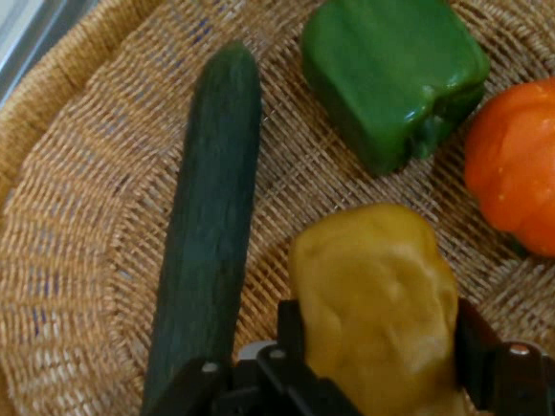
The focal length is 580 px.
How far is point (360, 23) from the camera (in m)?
0.270
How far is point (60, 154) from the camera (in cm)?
31.5
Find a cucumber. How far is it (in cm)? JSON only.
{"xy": [210, 230], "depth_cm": 28.3}
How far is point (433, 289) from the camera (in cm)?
16.5
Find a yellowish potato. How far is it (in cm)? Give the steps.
Location: (376, 306)
Endpoints: (305, 337), (457, 305)
Size in the image = sqrt((457 - 305)**2 + (337 - 305)**2) = 155 px
True size ~ 4.4 cm
Depth = focal length * true size / size in the image = 580 * 4.4 / 155 = 16.5 cm
